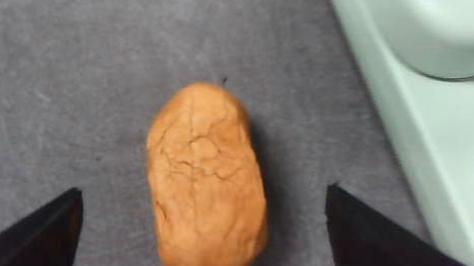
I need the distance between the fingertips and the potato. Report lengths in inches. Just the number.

2.6

